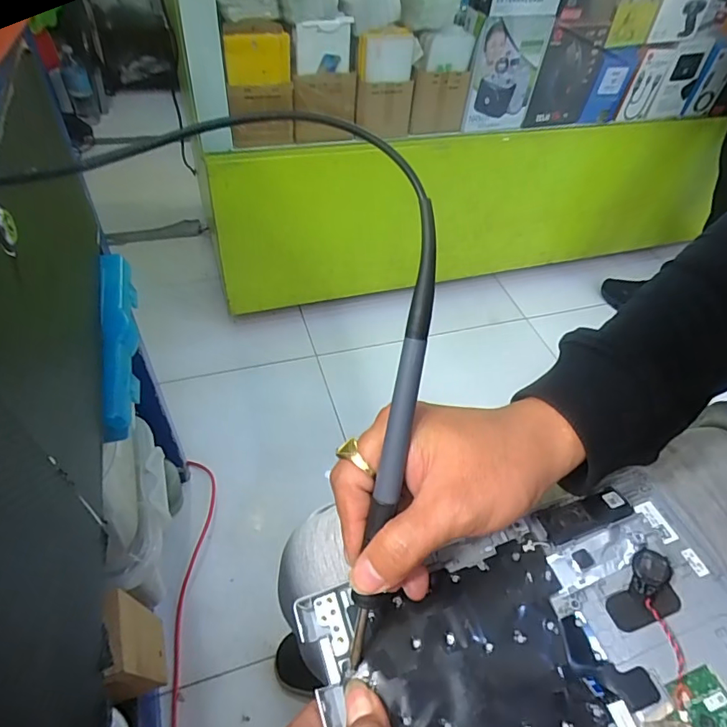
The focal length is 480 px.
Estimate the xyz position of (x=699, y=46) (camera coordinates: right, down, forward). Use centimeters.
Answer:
(80.4, -75.9, 115.7)

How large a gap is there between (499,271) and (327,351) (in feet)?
1.918

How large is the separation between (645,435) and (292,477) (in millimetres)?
794

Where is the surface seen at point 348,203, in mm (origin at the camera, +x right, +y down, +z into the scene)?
(-34, -362, 1092)

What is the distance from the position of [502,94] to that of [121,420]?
1.013 metres

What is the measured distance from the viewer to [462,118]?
1.066 m

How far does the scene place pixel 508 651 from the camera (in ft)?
0.846

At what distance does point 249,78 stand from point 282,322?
0.592m

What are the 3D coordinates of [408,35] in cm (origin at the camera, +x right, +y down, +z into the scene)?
(8.1, -60.0, 88.4)

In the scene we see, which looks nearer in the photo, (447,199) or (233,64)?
(233,64)

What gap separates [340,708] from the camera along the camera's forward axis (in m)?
0.245

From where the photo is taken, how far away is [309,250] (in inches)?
45.91

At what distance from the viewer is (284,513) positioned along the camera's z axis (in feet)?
3.084

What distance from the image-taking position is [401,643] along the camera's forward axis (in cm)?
26.0

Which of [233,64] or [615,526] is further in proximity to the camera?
[233,64]

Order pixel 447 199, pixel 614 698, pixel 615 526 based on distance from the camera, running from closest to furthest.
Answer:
pixel 614 698
pixel 615 526
pixel 447 199

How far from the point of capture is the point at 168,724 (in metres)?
0.709

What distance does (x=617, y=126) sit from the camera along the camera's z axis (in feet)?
3.971

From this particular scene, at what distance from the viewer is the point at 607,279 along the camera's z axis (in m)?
1.517

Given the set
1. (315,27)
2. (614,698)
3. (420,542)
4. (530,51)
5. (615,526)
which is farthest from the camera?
(530,51)

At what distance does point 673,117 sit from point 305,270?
1.041 metres

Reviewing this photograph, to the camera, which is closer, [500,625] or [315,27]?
[500,625]

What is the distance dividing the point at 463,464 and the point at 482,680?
0.384 feet
